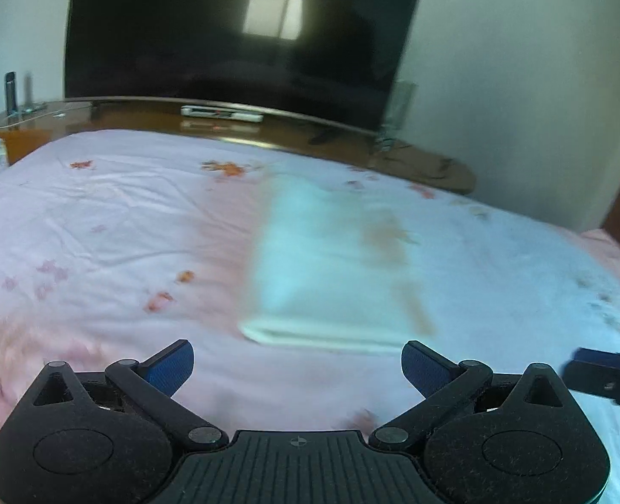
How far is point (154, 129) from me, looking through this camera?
91.3 cm
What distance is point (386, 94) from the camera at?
93.1 cm
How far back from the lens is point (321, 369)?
25.1 cm
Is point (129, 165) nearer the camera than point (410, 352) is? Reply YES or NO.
NO
